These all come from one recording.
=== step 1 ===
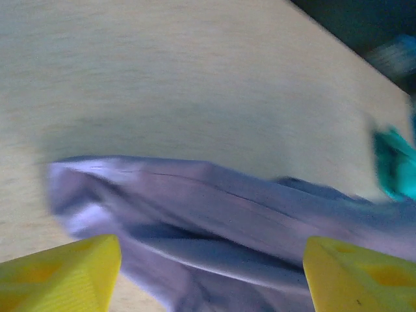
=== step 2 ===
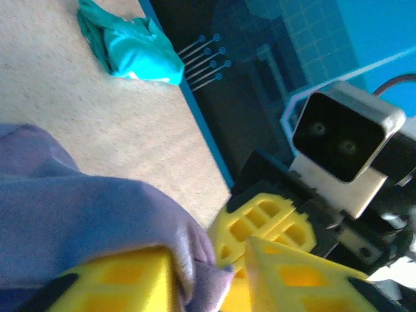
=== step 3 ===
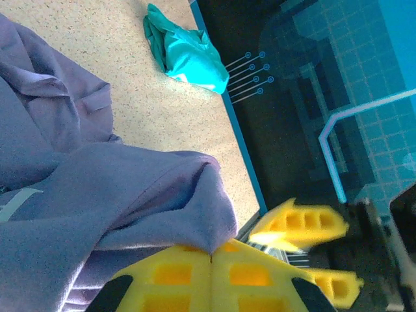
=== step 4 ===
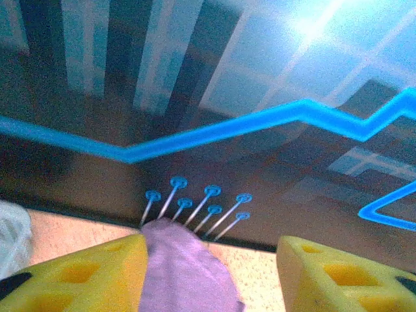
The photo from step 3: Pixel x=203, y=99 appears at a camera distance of 64.0 centimeters.
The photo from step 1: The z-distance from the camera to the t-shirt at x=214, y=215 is 21.5 centimeters.
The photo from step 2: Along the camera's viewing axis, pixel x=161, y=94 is 60.8 centimeters out.
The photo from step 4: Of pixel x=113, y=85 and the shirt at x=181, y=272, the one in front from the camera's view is pixel x=113, y=85.
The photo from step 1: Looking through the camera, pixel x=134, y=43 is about 26.7 centimeters away.
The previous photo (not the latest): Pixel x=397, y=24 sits 53.7 centimeters from the camera.
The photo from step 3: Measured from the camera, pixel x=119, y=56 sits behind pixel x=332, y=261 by 25.3 centimeters.
